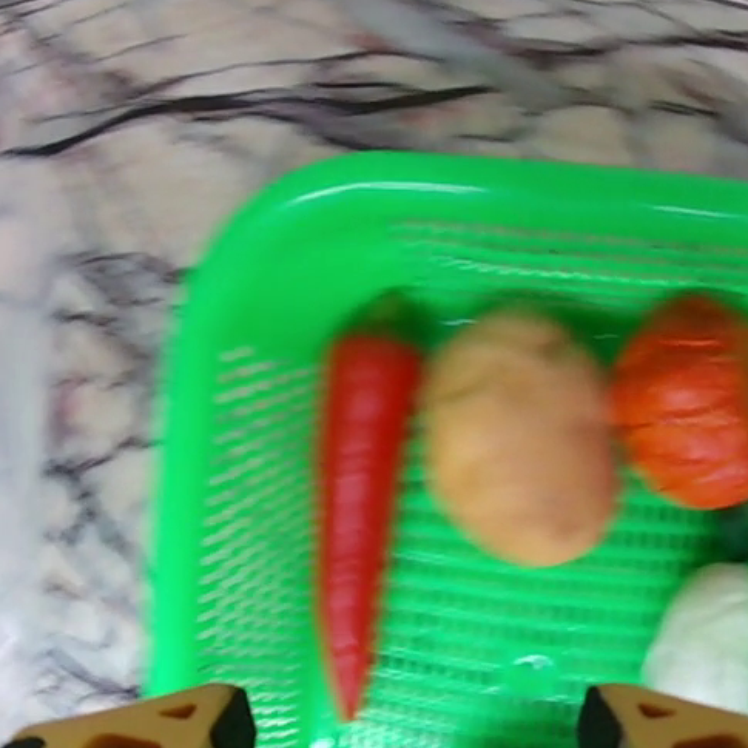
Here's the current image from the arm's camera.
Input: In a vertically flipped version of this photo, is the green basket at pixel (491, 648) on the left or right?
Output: right
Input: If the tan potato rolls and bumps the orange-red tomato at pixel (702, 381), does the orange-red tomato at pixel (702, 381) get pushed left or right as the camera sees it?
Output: right
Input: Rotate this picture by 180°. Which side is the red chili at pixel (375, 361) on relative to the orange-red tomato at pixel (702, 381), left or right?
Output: right
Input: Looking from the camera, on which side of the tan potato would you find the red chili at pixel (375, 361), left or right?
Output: left
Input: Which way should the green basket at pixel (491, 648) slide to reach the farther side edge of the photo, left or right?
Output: left
